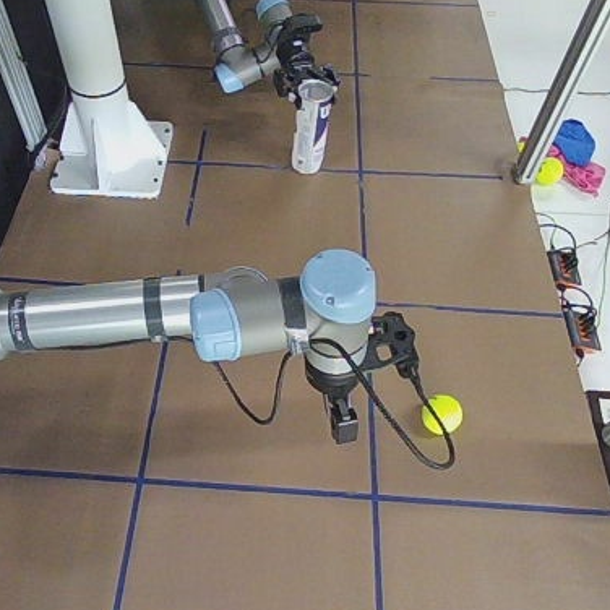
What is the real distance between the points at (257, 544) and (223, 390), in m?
0.287
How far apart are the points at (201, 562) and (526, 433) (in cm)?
60.9
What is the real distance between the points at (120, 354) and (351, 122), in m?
0.876
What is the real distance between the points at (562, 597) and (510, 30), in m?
1.816
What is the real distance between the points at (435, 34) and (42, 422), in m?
1.577
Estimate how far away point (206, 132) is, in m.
1.546
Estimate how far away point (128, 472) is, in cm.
103.0
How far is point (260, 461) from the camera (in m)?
1.040
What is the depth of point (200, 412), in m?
1.091
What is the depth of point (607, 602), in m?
0.912
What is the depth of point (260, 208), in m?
1.395
